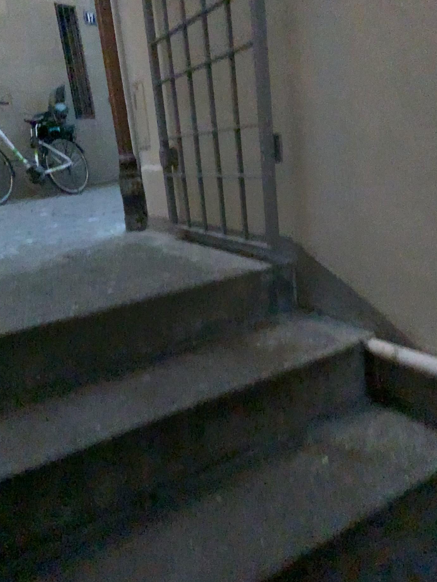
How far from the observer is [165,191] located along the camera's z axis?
7.67 ft

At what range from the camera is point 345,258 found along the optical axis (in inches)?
55.8

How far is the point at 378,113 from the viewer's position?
3.87 ft

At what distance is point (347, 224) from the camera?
1.37 meters

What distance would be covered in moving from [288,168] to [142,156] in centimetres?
108

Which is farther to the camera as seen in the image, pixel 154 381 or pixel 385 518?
pixel 154 381

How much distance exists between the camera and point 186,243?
1.99 m

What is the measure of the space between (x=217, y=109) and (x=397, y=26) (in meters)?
0.82

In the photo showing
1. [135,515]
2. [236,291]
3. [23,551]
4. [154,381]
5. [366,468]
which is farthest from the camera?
[236,291]

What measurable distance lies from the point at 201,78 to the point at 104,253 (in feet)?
2.43

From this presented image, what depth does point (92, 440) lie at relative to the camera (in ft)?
3.43

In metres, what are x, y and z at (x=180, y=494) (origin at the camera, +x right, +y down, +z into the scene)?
(-0.08, 0.43, 1.06)

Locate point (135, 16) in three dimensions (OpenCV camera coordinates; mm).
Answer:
(-346, -1138, 2056)

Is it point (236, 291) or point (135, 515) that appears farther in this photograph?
point (236, 291)

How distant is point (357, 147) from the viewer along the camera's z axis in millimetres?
1265

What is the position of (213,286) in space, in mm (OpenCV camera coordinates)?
(-16, -14, 1474)

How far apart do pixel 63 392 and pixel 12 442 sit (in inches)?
8.2

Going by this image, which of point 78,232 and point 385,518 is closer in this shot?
point 385,518

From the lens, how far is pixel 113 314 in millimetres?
1344

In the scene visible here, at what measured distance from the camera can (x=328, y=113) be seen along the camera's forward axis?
1.32 metres

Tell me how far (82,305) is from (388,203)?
82 cm

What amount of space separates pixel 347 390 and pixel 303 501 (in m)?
0.43

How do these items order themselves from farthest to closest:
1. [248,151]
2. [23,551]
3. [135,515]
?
[248,151] > [135,515] > [23,551]
